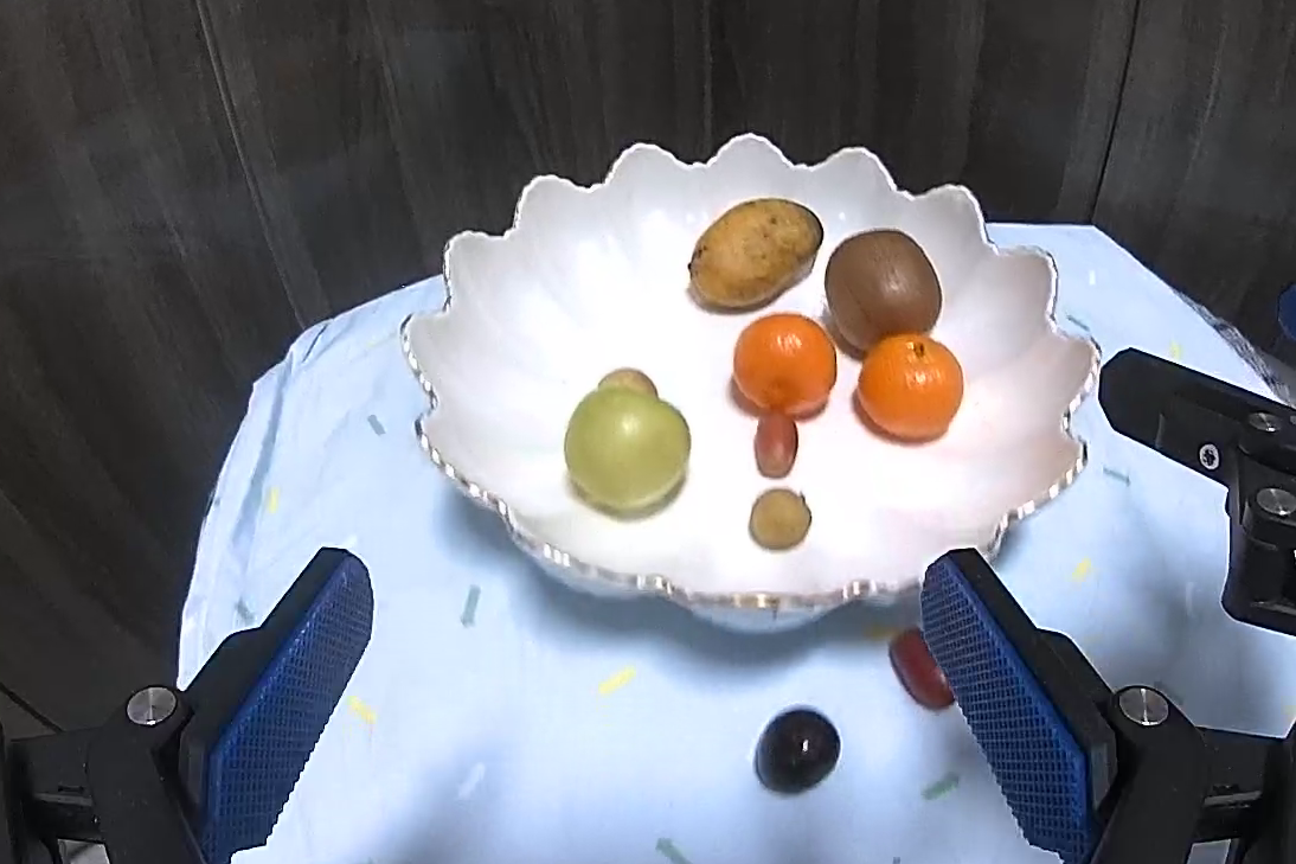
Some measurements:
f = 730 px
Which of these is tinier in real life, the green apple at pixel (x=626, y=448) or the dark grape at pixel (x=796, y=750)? dark grape
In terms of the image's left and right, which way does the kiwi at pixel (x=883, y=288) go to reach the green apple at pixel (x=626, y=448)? left
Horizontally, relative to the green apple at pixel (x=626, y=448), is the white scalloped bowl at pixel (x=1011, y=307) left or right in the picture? right
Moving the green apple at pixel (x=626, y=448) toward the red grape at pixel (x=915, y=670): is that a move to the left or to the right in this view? right
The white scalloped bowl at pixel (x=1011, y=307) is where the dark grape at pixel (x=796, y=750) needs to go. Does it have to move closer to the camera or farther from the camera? farther
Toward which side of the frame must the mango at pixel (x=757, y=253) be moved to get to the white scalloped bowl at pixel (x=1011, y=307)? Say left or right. right
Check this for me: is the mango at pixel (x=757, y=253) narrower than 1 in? no
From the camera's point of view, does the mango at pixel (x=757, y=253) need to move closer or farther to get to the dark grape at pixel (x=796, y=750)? closer
